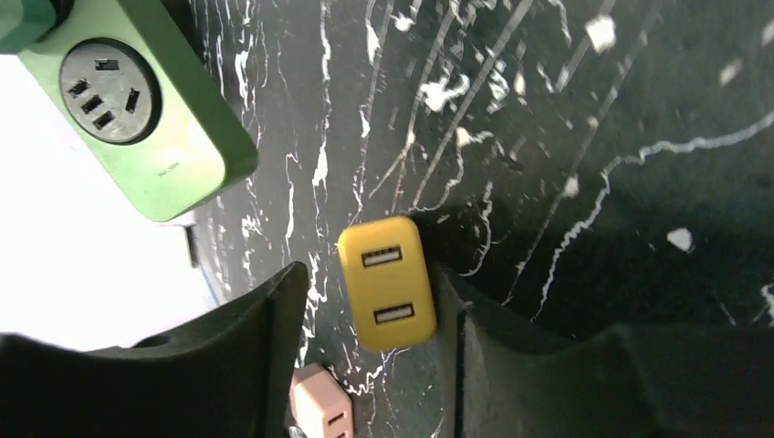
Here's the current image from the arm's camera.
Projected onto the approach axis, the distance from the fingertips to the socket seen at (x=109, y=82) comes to 1.8 inches.
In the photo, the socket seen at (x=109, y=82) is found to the left of the gripper.
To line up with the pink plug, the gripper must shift left.
